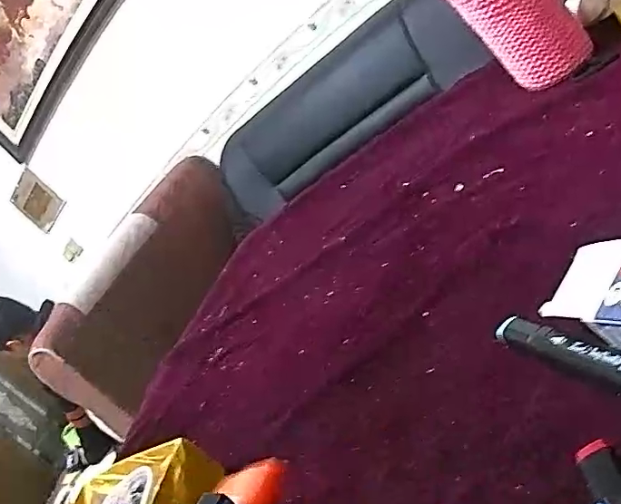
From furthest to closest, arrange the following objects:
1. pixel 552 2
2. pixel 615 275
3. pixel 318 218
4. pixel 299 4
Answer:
pixel 299 4, pixel 318 218, pixel 552 2, pixel 615 275

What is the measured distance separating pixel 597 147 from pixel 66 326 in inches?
56.68

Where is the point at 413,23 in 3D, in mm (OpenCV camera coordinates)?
(246, -617, 1381)

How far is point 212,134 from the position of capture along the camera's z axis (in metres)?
2.058

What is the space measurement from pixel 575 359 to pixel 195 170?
6.423 feet

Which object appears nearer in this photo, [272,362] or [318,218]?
[272,362]

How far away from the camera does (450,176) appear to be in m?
0.440

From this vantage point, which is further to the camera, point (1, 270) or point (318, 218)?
point (1, 270)

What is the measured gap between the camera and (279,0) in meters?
1.681

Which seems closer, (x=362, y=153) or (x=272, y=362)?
(x=272, y=362)

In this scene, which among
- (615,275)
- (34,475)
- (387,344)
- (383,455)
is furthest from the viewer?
(34,475)

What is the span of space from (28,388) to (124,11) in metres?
2.363

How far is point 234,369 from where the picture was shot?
0.505m

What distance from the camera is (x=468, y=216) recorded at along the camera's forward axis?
1.201ft

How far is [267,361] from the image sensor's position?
0.454 m

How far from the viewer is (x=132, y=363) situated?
1.538m

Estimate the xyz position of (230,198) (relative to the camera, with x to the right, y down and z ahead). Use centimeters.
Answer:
(-27.4, -18.4, 188.5)

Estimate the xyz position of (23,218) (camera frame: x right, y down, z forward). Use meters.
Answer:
(-1.503, -0.229, 2.643)

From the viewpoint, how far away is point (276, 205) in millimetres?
1789

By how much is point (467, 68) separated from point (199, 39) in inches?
38.16

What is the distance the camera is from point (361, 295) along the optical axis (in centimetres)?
40.3

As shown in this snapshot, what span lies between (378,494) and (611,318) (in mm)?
136

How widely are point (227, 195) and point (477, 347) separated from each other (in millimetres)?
1697
